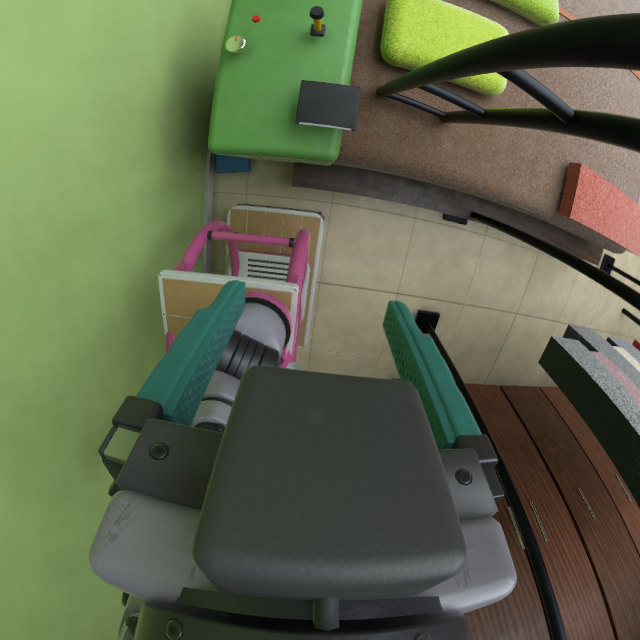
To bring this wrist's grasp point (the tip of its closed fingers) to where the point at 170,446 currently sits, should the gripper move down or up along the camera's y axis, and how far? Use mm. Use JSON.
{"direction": "down", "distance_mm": 36}

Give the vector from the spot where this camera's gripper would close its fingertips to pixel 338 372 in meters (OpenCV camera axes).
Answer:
(0.133, 0.382, 1.932)

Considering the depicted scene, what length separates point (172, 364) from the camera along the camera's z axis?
9.2 centimetres

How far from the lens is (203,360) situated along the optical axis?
10.0 centimetres

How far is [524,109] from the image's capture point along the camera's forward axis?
0.366 meters

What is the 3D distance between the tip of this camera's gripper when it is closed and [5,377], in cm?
71.9

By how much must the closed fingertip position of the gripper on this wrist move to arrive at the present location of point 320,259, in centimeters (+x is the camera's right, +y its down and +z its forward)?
(0.5, -34.1, 154.3)

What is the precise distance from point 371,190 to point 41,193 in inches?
50.79

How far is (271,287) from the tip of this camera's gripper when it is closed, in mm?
572

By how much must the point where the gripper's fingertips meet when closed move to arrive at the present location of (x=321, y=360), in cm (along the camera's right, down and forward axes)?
(1.3, 28.8, 188.3)

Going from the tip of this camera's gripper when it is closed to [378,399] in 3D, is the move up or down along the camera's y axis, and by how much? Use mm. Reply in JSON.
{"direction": "down", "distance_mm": 22}

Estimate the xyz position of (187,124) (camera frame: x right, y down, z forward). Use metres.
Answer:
(-0.586, -0.865, 1.038)

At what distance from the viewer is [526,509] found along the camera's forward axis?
3.485ft

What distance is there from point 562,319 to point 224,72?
2.652 metres

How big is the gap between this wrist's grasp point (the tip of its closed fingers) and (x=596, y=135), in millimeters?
435

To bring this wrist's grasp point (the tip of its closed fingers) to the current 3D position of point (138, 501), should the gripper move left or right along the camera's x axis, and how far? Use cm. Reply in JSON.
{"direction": "left", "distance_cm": 3.1}

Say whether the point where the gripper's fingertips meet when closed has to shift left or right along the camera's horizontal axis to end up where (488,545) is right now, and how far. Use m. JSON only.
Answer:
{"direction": "right", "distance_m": 0.035}

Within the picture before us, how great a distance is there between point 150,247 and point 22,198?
0.644 metres

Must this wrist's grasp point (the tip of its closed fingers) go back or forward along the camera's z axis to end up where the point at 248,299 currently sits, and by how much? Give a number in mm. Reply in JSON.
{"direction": "forward", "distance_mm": 526}

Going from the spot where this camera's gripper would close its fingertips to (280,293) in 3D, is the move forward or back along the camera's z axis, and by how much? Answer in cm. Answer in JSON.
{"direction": "forward", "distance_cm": 56.1}
